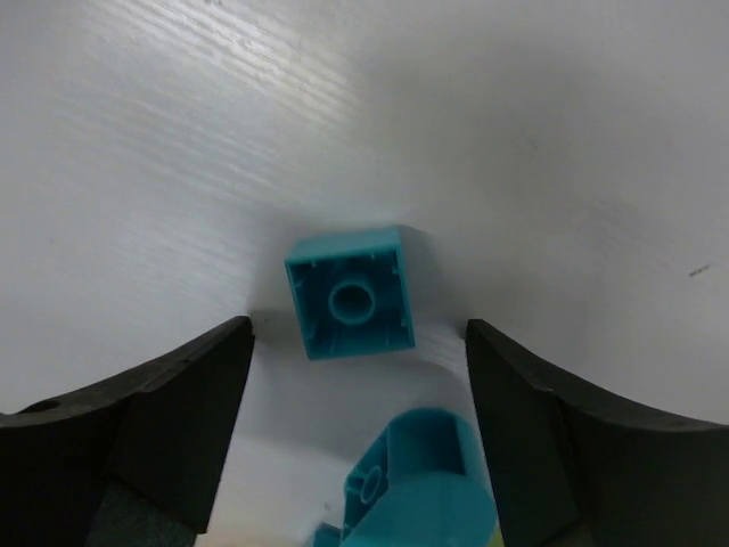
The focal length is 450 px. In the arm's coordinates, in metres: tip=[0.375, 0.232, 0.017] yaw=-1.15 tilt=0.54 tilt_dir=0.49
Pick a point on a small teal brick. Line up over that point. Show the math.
Small teal brick: at (349, 292)
Where the gripper would land: (357, 327)
Gap right in the picture ≈ 0.000 m
Gap up in the picture ≈ 0.019 m
Picture right, in the arm's axes = (cos(yaw), sin(yaw)) = (cos(-1.15), sin(-1.15)) = (0.408, -0.913)
Picture up, in the arm's axes = (-sin(yaw), cos(yaw)) = (0.913, 0.408)
Move = gap right * picture right + gap up * picture up = 0.000 * (0.408, -0.913) + 0.019 * (0.913, 0.408) = (0.017, 0.008) m
New position = tip + move = (0.375, 0.232) + (0.017, 0.008) = (0.392, 0.240) m
Distance to move = sqrt(0.017^2 + 0.008^2) = 0.019 m
Lined up before the move (within 0.02 m)? 0.019 < 0.02, so yes
